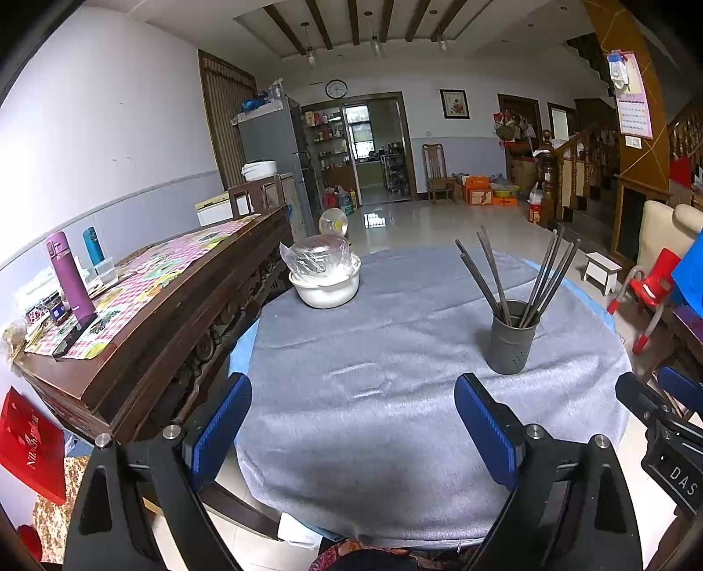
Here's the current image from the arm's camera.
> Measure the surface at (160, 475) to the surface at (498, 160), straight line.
about 5235 mm
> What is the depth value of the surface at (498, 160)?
about 3761 mm
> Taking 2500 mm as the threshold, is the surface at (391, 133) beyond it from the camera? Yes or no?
yes
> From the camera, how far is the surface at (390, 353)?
about 473 mm
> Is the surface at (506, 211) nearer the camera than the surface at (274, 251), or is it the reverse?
the surface at (274, 251)
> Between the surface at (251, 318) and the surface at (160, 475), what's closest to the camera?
the surface at (160, 475)
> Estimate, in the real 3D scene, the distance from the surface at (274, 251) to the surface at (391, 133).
about 4337 mm
